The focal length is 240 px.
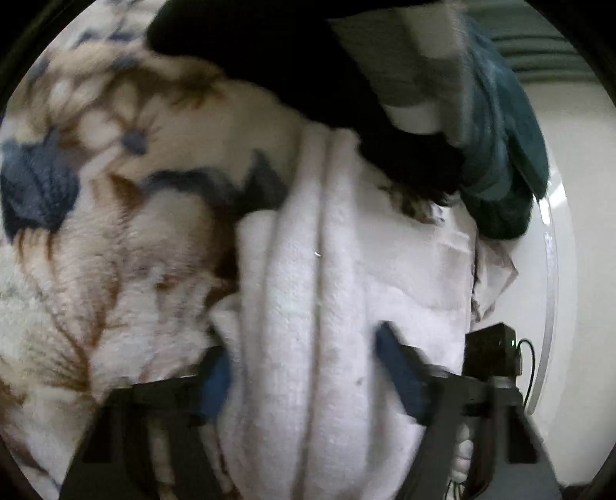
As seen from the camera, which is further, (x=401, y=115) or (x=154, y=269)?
(x=401, y=115)

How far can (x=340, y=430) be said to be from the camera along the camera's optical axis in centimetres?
7.6

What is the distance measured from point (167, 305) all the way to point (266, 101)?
0.103m

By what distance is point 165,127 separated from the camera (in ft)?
0.217

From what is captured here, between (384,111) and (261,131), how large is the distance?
7.8 centimetres

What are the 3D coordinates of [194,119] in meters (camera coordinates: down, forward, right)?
(-0.056, 0.074, -0.045)

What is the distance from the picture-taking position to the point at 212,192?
0.085m

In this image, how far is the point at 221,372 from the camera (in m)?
0.080

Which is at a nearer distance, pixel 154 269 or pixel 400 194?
pixel 154 269

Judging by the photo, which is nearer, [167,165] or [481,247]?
[167,165]

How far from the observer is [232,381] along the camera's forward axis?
0.088 metres

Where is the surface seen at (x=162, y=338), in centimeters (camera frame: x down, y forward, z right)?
(2.8, 6.8, -5.1)

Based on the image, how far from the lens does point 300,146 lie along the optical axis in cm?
12.0

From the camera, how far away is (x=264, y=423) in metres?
0.074

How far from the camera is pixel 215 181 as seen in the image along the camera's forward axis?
0.085 meters

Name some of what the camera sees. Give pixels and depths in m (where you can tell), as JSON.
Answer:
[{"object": "small black box", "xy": [493, 350], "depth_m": 0.206}, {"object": "white knitted cloth", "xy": [308, 308], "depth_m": 0.094}, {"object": "fluffy flowered blanket", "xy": [96, 250]}]

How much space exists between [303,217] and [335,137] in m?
0.062

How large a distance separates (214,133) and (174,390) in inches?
3.85
